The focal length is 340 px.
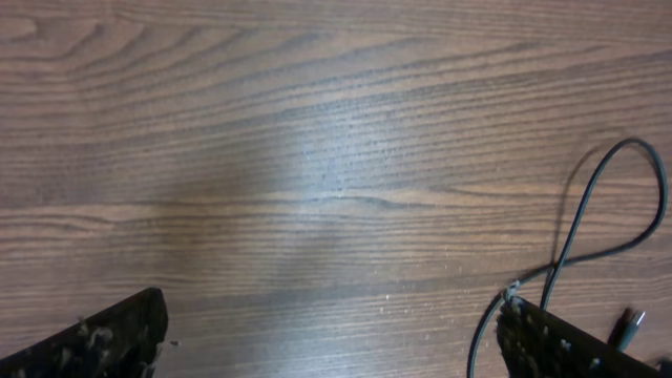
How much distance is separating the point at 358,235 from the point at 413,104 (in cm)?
11.2

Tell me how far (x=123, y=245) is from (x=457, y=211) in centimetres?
24.9

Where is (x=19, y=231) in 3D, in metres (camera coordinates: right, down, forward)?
(-0.210, 0.027, 0.221)

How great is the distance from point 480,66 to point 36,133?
32.8 centimetres

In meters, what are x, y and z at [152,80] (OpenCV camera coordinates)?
(-0.130, -0.077, 0.235)

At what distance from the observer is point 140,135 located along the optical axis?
23.4cm

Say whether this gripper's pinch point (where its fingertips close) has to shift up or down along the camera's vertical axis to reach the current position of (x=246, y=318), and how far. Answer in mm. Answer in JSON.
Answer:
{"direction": "down", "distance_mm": 60}

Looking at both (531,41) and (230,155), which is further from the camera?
(531,41)

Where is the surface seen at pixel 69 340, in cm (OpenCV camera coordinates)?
(-5.0, 2.8, 6.3)

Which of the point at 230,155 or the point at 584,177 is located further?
the point at 584,177

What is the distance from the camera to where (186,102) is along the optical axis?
239 mm

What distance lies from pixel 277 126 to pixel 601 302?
12.68 inches

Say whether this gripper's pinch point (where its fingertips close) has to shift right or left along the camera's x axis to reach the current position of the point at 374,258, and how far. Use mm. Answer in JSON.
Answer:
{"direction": "right", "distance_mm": 28}

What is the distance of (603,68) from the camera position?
301mm

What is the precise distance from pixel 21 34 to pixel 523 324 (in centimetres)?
31.8

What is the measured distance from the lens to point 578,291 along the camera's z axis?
299mm

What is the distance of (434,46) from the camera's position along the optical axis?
272mm

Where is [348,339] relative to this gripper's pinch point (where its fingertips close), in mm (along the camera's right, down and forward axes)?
(8, 81, 167)

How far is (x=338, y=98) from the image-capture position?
25.9 cm

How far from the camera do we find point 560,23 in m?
0.293

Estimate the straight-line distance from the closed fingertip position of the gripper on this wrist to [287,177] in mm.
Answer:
167

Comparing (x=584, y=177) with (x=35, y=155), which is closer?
(x=35, y=155)

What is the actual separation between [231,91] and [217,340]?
0.589 feet

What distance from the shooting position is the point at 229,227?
0.245 m

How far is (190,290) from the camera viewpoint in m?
0.241
